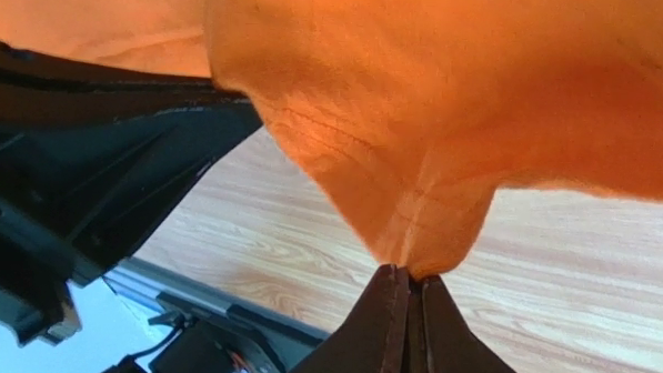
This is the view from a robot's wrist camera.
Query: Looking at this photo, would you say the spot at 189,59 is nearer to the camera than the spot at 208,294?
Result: Yes.
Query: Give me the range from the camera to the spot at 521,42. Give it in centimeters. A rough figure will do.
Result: 19 cm.
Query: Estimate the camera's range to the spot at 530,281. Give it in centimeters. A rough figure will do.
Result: 28 cm.
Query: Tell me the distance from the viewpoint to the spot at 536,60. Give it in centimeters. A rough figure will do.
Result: 19 cm.
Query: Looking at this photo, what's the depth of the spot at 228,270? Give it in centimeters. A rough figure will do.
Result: 55 cm.
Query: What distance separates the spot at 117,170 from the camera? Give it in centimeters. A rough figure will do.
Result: 24 cm.
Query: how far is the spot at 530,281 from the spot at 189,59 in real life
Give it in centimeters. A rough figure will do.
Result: 18 cm.
